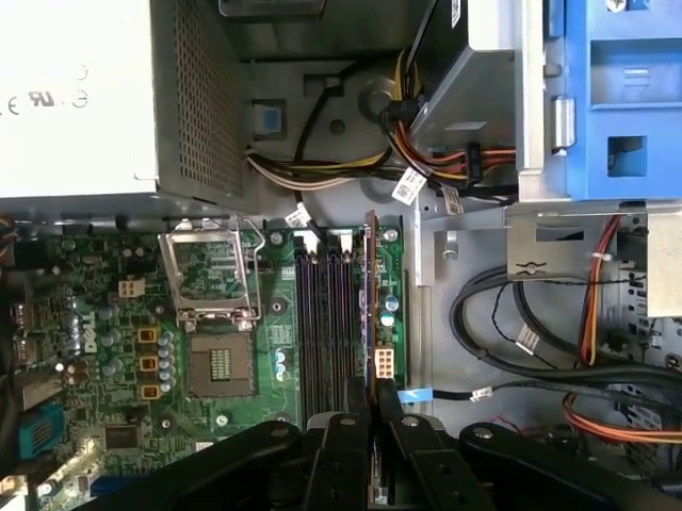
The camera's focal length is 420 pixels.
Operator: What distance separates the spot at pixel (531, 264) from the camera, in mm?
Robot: I'd say 227 mm.
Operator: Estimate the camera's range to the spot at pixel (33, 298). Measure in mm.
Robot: Around 265 mm.
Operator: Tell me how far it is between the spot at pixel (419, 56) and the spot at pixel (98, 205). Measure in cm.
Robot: I'd say 15 cm.
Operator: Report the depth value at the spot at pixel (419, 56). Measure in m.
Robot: 0.20 m or so.
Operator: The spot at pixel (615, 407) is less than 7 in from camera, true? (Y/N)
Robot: N
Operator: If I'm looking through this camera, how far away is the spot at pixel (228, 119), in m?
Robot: Depth: 0.21 m.
